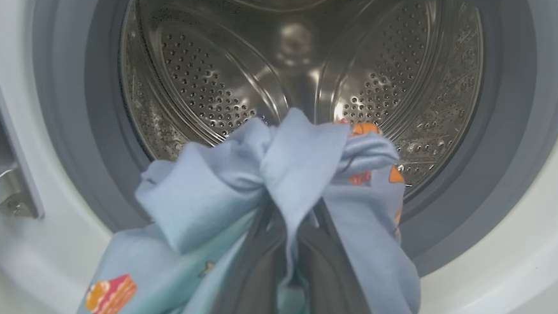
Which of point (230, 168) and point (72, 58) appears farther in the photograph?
point (72, 58)

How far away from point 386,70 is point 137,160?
0.407m

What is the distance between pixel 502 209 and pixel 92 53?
299mm

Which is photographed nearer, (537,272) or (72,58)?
(72,58)

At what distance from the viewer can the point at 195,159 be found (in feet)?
0.332

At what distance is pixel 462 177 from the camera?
0.260 meters

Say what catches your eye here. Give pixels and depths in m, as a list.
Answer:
- clothes [199, 209]: 0.095 m

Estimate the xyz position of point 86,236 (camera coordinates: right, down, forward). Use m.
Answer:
(-0.140, 0.057, 0.238)

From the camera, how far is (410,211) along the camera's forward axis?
30.4 cm

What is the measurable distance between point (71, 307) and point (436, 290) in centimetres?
30.8

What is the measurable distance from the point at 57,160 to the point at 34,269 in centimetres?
10.2

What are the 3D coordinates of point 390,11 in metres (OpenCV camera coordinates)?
(0.166, -0.218, 0.442)

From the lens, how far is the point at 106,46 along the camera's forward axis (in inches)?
7.53

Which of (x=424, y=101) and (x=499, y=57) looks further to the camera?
(x=424, y=101)

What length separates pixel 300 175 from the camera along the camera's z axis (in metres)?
0.095

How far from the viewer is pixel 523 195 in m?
0.228

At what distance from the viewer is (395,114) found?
545 mm

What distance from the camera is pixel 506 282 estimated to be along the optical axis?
0.274 metres
